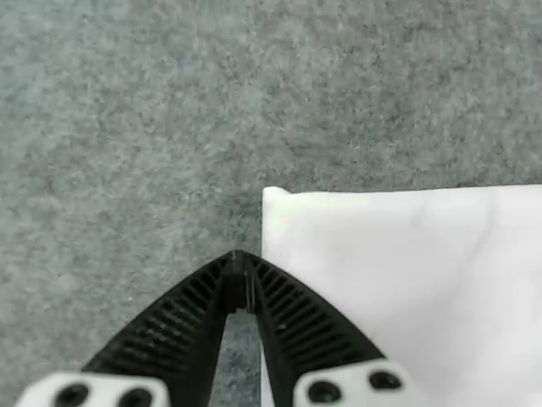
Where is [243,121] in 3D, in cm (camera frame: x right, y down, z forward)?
(-1.1, -3.3, 15.1)

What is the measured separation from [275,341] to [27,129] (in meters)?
0.122

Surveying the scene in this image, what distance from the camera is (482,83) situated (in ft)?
0.535

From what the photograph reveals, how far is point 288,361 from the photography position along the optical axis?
0.085 m

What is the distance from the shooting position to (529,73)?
167 millimetres

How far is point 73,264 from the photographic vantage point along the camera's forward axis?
0.459 ft

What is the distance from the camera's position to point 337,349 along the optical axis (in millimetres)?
87

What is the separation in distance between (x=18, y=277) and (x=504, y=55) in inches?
8.45

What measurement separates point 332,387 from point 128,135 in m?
0.116

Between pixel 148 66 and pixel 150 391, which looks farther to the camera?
pixel 148 66

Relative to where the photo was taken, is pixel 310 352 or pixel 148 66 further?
pixel 148 66

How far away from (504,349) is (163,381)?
4.93 inches

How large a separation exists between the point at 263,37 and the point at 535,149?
124 mm

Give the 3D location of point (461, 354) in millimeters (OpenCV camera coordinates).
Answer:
(69, 54, 139)

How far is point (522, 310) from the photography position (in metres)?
0.142

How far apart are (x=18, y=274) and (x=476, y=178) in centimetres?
18.0

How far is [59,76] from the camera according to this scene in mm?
147

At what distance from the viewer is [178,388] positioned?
77 mm

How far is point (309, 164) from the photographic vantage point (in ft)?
0.495

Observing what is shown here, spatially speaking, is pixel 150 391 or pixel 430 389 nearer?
pixel 150 391

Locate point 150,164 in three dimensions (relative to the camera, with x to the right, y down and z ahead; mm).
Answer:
(-46, -16, 146)
